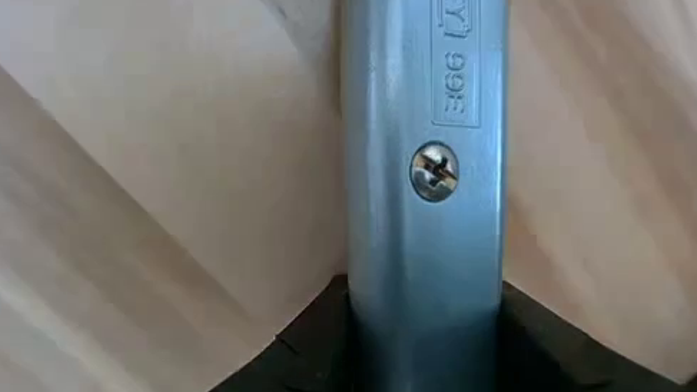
How far does point (631, 145) lie from the point of view of this shot?
(a) 61 mm
(b) 34 mm
(c) 19 mm
(d) 110 mm
Answer: (d)
How far does the knife at (422, 175) lie from the point of view of this shot?
(a) 77 mm
(b) 36 mm
(c) 16 mm
(d) 8 mm
Answer: (a)
How far does point (593, 125) lie from the point of view of this shot?
(a) 70 mm
(b) 45 mm
(c) 108 mm
(d) 29 mm
Answer: (c)
How far does point (660, 173) lie from the point of view of this shot?
(a) 78 mm
(b) 113 mm
(c) 54 mm
(d) 37 mm
Answer: (b)
How far does point (454, 282) lie from the point of view of this shot?
(a) 43 mm
(b) 143 mm
(c) 262 mm
(d) 78 mm
Answer: (d)
